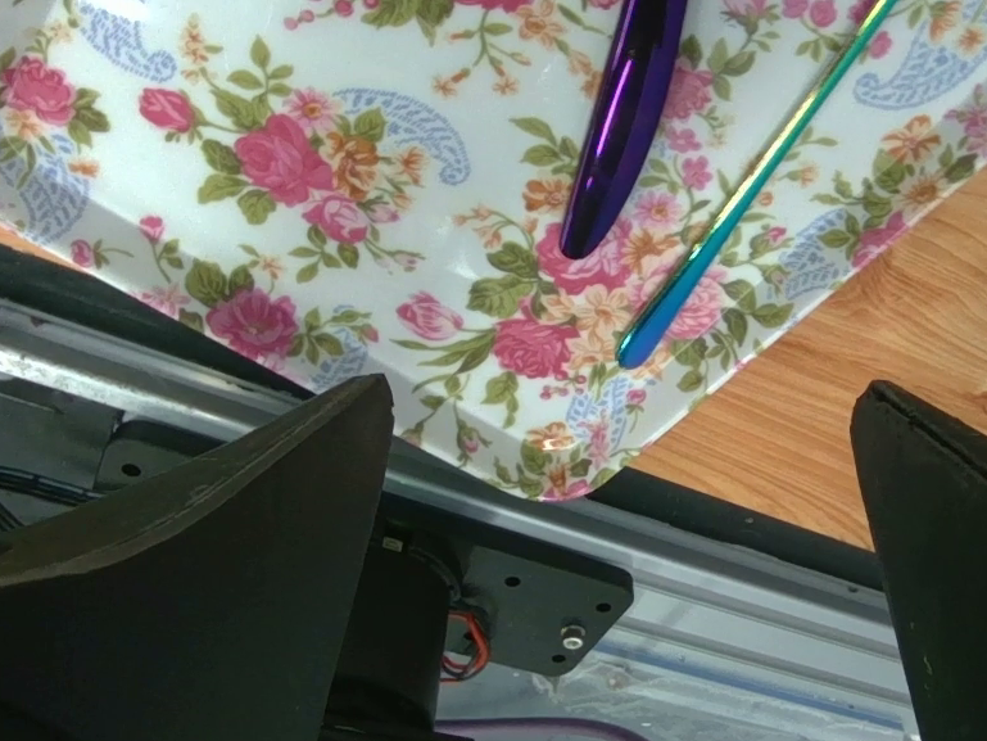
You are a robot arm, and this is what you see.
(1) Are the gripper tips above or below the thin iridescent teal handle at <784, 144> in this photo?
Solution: below
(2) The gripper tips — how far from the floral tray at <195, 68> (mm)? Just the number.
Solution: 143
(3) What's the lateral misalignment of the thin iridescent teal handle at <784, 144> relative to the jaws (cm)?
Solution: 5 right
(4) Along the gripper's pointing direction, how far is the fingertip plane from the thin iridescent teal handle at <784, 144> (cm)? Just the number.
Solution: 9
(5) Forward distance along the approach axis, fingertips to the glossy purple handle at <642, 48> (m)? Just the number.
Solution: 0.10
